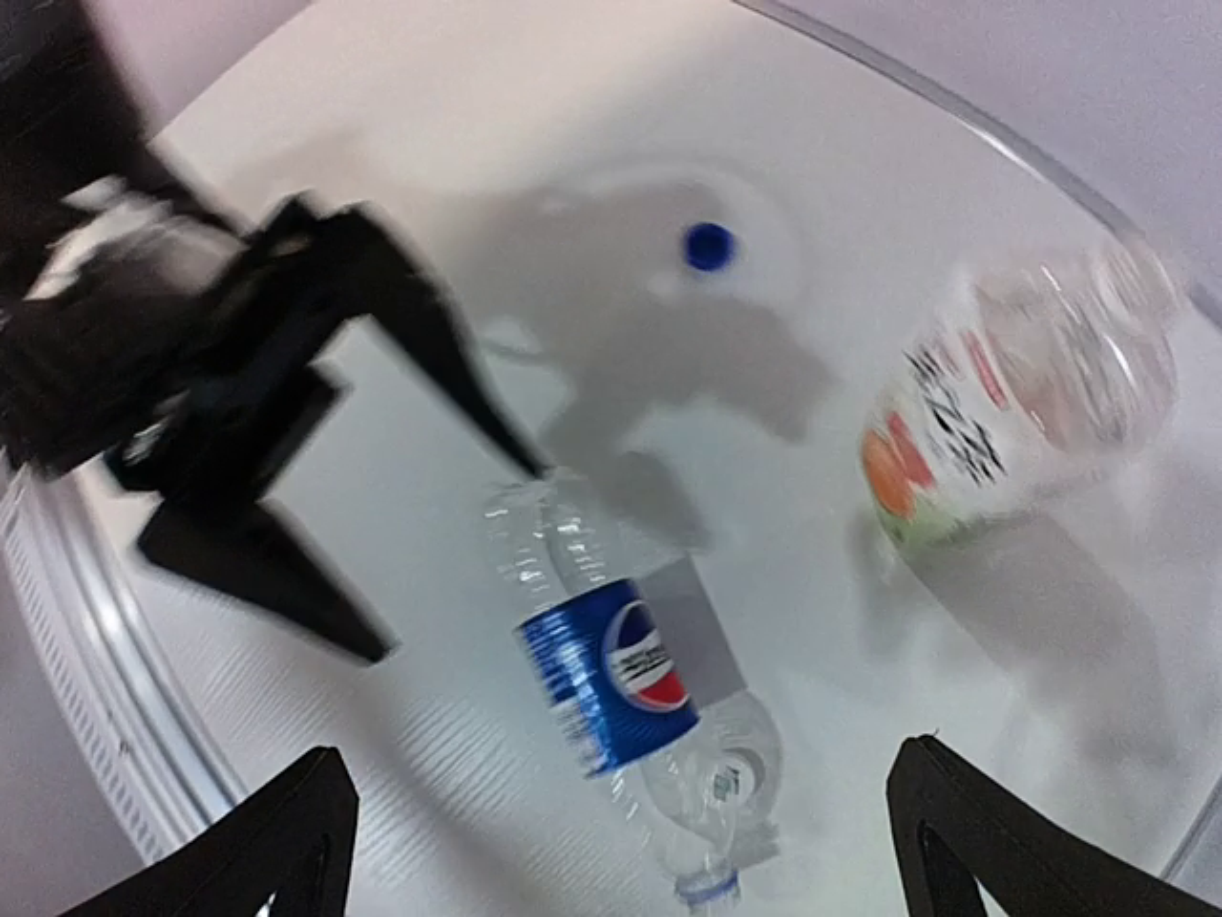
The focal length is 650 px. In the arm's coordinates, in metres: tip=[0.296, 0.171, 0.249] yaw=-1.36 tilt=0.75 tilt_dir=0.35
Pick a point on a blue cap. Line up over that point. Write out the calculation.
Blue cap: pixel (707, 245)
Where the gripper would land: (679, 705)
Gap right in the image ≈ 0.029 m
Gap up in the image ≈ 0.267 m
Image right, in the arm's axes = (cos(yaw), sin(yaw)) = (cos(-1.36), sin(-1.36)) = (0.209, -0.978)
Image up, in the arm's axes = (-sin(yaw), cos(yaw)) = (0.978, 0.209)
Move = gap right * image right + gap up * image up = 0.029 * (0.209, -0.978) + 0.267 * (0.978, 0.209) = (0.267, 0.027) m
Target = tip + move = (0.296, 0.171) + (0.267, 0.027) = (0.563, 0.198) m
Distance to move = sqrt(0.267^2 + 0.027^2) = 0.268 m
Lined up before moving (within 0.02 m)? 0.268 >= 0.02, so no
